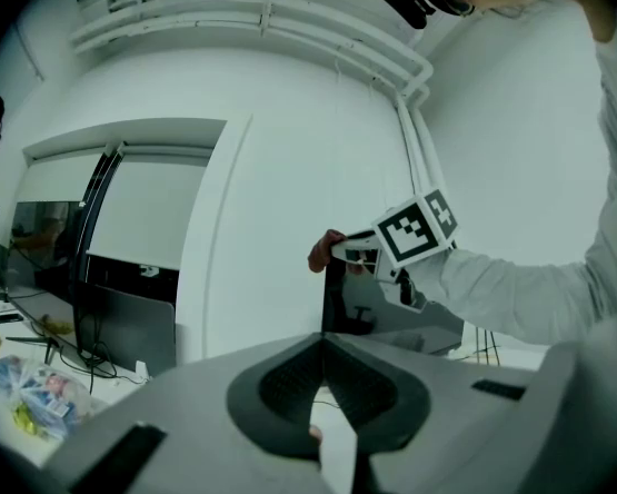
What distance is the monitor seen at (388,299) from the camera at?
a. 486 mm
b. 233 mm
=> b.
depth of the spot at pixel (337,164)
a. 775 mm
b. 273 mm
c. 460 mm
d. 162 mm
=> a.
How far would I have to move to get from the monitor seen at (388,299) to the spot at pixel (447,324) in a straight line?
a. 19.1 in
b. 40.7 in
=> a.
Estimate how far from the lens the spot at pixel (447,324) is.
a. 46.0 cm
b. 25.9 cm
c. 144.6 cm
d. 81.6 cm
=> a.
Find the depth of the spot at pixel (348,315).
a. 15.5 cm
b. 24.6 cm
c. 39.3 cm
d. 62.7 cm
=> c.
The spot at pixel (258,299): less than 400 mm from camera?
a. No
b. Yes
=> a.
